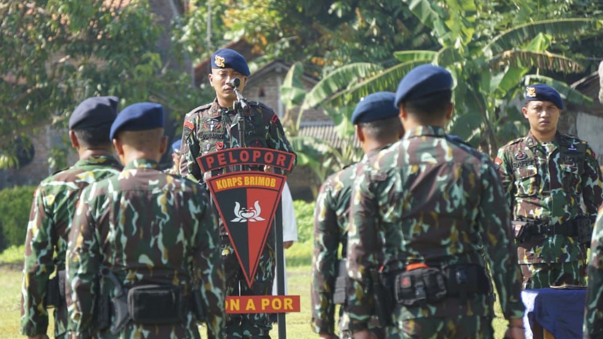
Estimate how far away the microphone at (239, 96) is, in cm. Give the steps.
Opposite edges: (235, 77), (242, 109)
Real size across the view: about 24.9 cm
Apparent size = sqrt((242 - 235)^2 + (109 - 77)^2) = 33 px
Focal length: about 2070 px
Depth = focal length * real size / apparent size = 2070 * 24.9 / 33 = 1561.9 cm
